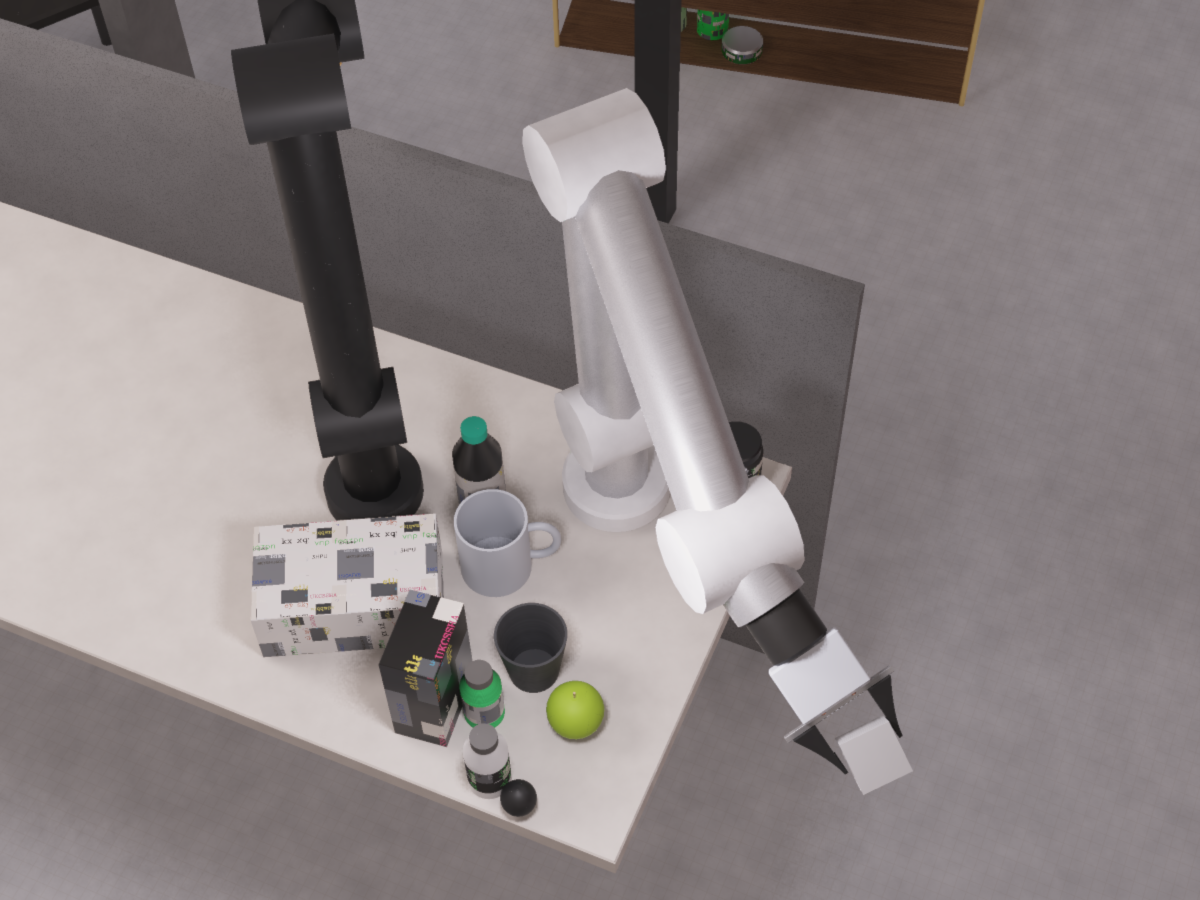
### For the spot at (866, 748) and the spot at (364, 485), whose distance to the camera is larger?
The spot at (364, 485)

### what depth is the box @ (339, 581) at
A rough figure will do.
About 2.1 meters

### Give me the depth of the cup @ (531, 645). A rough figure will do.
About 2.1 meters

